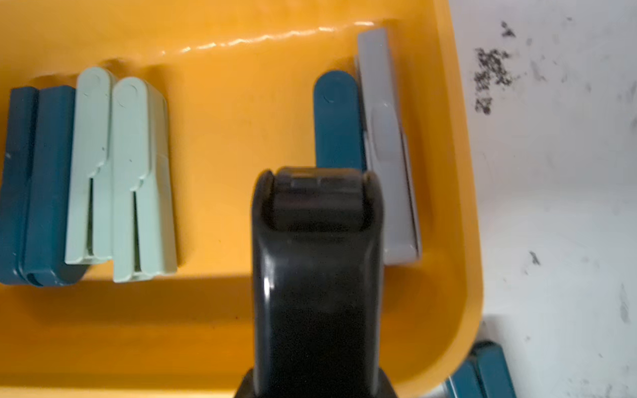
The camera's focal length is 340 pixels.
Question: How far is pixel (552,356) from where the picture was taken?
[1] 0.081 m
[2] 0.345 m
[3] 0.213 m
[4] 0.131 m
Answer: [3]

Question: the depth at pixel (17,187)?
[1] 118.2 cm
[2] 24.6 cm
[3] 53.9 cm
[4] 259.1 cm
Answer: [2]

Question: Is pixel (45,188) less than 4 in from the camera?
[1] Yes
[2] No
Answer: [2]

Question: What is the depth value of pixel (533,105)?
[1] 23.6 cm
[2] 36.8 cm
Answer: [1]

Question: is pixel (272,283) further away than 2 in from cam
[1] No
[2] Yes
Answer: [2]

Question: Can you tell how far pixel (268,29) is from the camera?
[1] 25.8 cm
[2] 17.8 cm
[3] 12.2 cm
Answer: [1]

